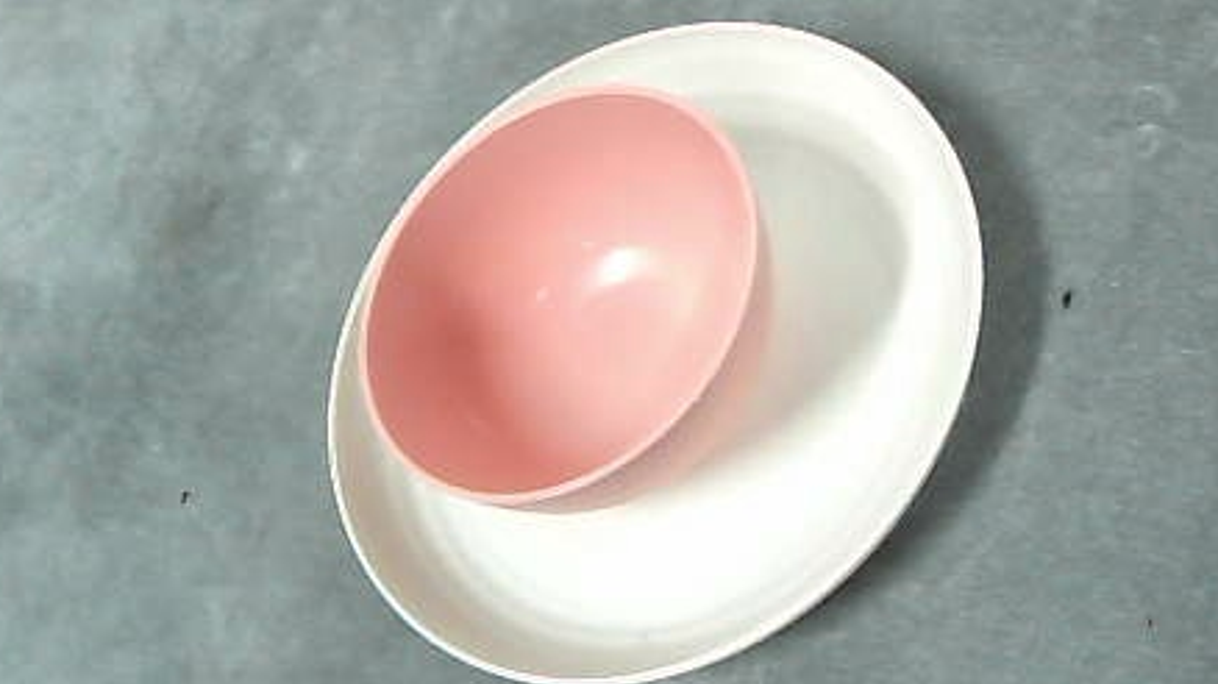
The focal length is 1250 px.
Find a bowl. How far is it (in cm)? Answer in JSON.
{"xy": [565, 282], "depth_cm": 39.1}
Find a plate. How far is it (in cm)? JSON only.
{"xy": [638, 585], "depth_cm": 34.9}
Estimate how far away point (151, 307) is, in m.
0.494
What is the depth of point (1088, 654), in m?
0.293
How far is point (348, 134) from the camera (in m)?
0.470
